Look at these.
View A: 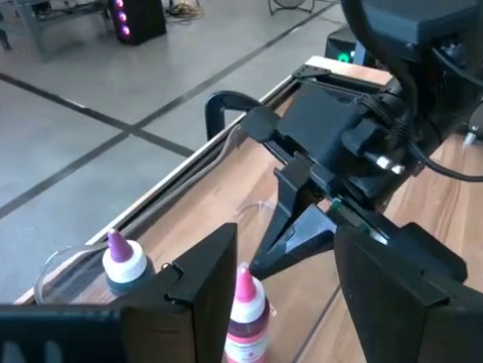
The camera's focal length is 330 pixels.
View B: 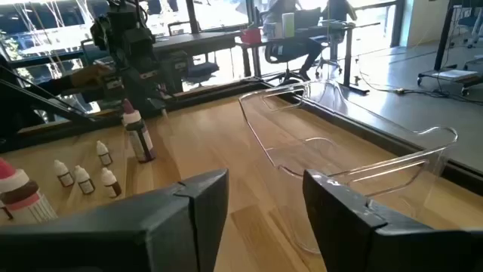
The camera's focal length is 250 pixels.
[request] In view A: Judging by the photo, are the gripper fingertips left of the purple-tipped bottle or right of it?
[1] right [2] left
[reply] 1
